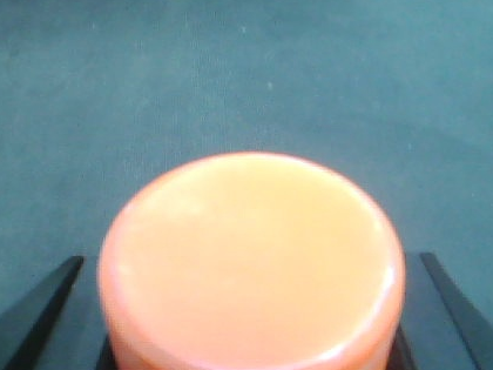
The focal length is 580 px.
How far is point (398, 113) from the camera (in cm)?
64.0
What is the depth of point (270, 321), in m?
0.083
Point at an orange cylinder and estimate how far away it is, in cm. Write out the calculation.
Location: (252, 260)
Opposite edges: (100, 293), (404, 293)
Apparent size = 404 - 100 = 304 px
Real size ≈ 4.6 cm
Distance from the camera = focal length * real size / apparent size = 580 * 4.6 / 304 = 8.8 cm
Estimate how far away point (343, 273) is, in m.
0.089
